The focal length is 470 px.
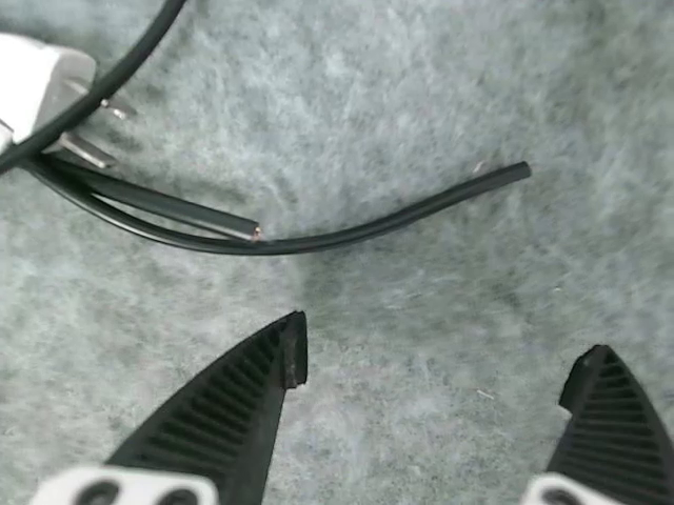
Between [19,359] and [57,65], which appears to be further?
[19,359]

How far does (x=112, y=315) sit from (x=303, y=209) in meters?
0.059

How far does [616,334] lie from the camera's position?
0.427 ft

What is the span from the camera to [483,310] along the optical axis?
0.128 m

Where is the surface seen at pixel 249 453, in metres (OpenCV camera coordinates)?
(-0.017, 0.036, 0.086)

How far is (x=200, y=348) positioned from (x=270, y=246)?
0.038 meters

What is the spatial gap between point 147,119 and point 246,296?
0.051 meters

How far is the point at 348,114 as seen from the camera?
0.118 meters

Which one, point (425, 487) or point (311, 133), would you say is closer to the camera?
point (311, 133)

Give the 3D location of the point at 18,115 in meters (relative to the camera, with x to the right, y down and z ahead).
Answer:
(-0.074, -0.031, 0.107)

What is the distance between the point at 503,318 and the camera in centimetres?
12.9

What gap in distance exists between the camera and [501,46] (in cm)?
11.5

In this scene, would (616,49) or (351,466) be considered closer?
(616,49)

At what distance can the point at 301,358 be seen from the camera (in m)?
0.122

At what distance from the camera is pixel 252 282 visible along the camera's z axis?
126 mm

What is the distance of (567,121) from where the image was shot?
119 mm

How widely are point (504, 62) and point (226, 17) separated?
0.068 m

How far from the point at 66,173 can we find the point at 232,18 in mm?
53

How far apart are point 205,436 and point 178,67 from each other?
8.5 cm

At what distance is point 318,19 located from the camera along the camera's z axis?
0.373 feet

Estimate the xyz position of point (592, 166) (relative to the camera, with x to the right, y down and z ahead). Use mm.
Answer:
(62, -22, 121)
